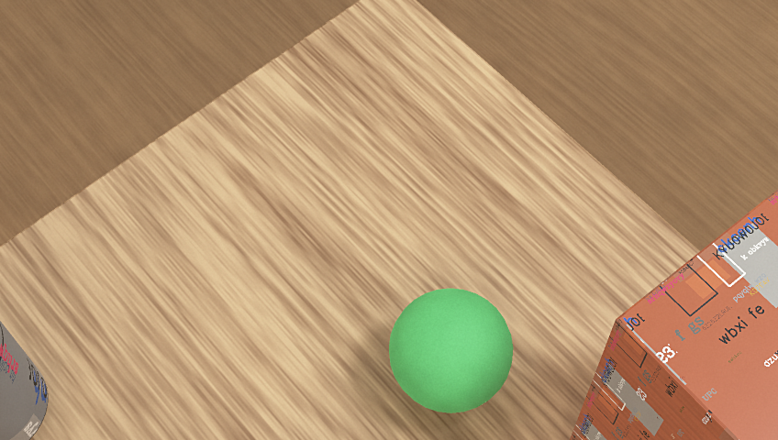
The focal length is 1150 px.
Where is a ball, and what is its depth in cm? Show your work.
Location: (450, 350)
Endpoints: (450, 288), (450, 412)
Size in pixels = 412 − 288 = 124 px
Real size ≈ 5.5 cm
Distance from the camera = focal length × real size / size in pixels = 1150 × 5.5 / 124 = 51.0 cm
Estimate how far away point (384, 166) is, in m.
0.608
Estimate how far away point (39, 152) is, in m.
1.380
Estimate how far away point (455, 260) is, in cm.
58.1
